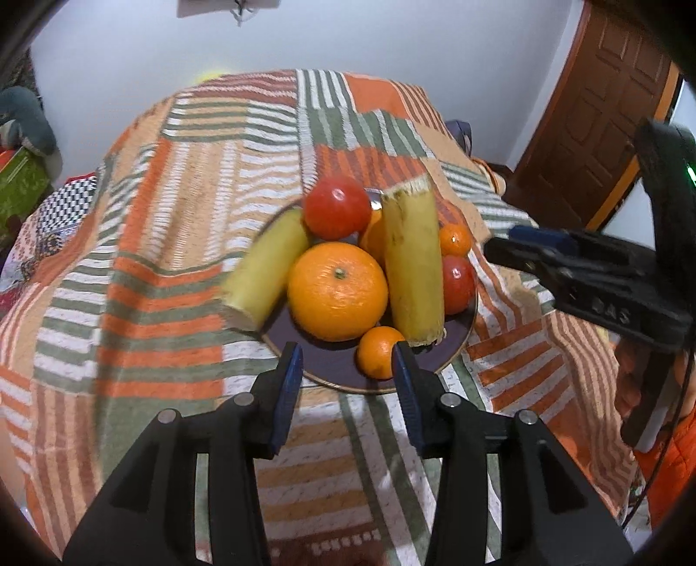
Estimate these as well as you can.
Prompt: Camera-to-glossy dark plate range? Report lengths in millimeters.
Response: 186 mm

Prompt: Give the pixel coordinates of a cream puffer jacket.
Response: I can't tell, because I don't see any cream puffer jacket.

